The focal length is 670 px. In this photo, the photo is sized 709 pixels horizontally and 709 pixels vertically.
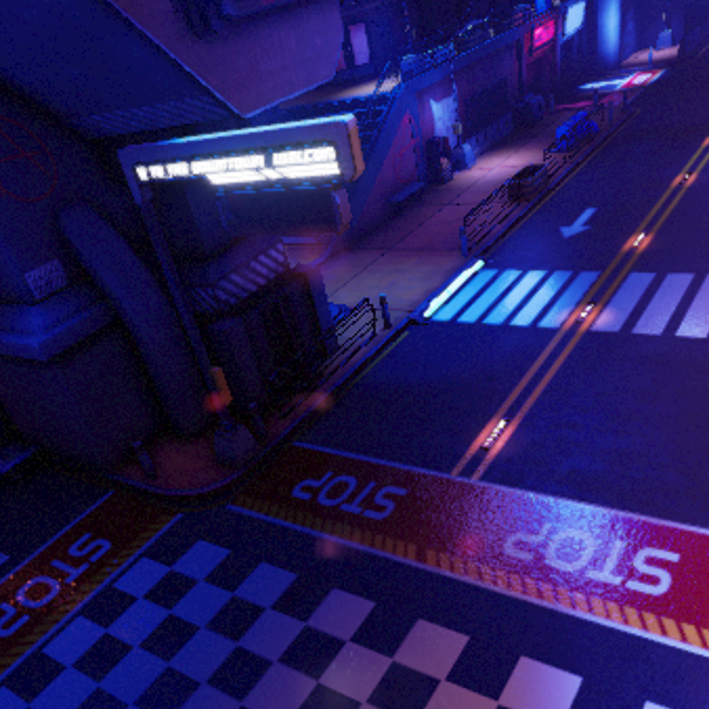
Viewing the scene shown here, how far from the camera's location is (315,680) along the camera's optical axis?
10.3 metres

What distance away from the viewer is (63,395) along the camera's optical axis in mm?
16102

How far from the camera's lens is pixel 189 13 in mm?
12209

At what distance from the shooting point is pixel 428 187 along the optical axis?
1347 inches

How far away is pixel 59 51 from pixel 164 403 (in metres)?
8.01

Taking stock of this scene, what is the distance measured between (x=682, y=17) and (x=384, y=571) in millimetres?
52434

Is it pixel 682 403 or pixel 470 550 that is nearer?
pixel 470 550

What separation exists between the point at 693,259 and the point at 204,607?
17.6 meters

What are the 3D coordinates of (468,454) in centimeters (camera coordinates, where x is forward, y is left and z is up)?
(1494, -253, -232)

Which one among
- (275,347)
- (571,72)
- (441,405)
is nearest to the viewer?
(441,405)

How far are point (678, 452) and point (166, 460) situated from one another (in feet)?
38.9

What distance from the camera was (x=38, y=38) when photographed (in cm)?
1284

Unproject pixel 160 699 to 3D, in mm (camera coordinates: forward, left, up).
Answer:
(10476, 3307, -5882)

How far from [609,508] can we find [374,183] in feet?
68.2

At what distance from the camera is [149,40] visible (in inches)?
472

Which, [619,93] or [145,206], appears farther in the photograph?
[619,93]

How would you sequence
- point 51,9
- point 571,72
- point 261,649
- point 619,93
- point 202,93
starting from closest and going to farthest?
point 261,649, point 51,9, point 202,93, point 619,93, point 571,72

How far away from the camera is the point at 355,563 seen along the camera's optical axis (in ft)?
41.1

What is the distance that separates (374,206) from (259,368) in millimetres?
14652

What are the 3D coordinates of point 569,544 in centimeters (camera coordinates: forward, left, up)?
(1192, -388, -350)

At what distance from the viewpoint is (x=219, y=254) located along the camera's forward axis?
689 inches

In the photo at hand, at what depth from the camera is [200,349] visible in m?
15.1

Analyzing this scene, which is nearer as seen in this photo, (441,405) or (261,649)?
(261,649)
